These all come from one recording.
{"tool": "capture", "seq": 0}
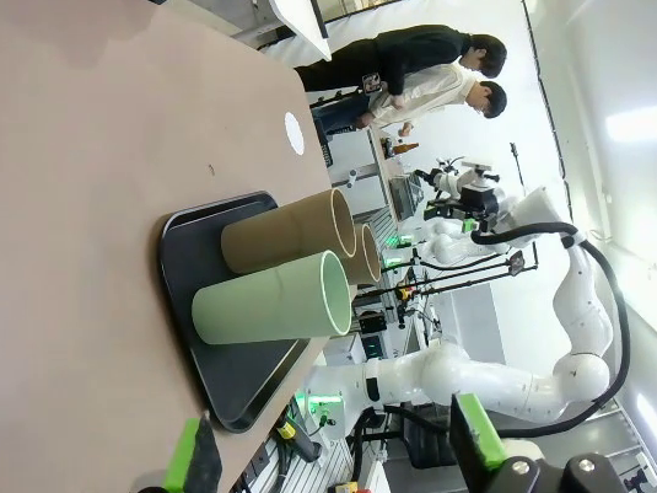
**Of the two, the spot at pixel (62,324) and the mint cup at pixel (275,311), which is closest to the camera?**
the spot at pixel (62,324)

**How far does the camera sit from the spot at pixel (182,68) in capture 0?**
roughly 55 cm

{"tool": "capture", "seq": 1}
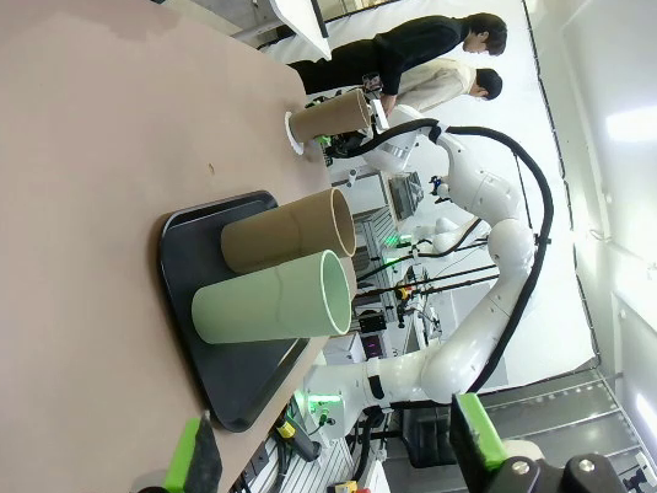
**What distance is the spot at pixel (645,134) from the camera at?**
roughly 282 cm

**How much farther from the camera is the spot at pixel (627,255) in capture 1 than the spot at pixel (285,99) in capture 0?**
252 cm

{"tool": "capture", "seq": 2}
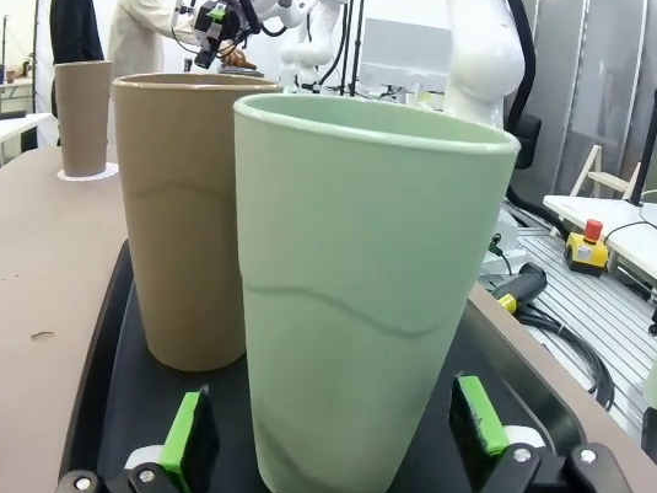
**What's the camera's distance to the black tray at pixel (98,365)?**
roughly 22 cm

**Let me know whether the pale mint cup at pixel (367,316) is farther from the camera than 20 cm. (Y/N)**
N

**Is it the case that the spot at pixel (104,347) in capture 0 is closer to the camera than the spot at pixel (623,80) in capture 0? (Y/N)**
Y

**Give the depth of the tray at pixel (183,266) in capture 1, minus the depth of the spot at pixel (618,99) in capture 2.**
-189 cm

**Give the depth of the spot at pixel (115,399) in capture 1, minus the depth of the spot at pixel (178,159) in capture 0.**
-19 cm

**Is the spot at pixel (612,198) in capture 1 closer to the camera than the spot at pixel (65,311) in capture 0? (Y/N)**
N

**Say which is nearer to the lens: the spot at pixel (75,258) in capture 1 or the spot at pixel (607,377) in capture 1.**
the spot at pixel (75,258) in capture 1

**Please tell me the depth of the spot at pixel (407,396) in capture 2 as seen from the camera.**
roughly 13 cm

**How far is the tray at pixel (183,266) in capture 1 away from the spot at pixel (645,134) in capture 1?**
roughly 366 cm

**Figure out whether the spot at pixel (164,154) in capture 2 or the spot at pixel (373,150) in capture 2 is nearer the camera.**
the spot at pixel (373,150) in capture 2

